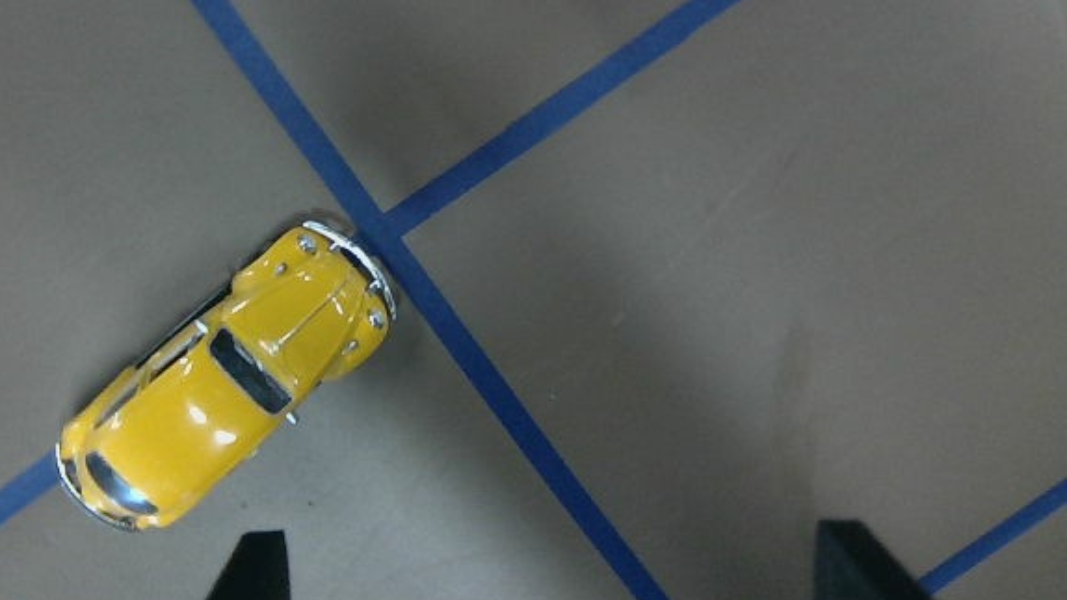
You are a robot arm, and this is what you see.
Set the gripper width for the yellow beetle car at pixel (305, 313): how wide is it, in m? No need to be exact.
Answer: around 0.05 metres
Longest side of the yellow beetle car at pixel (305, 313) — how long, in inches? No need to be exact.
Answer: around 5 inches
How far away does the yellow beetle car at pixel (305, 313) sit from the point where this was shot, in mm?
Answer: around 268 millimetres
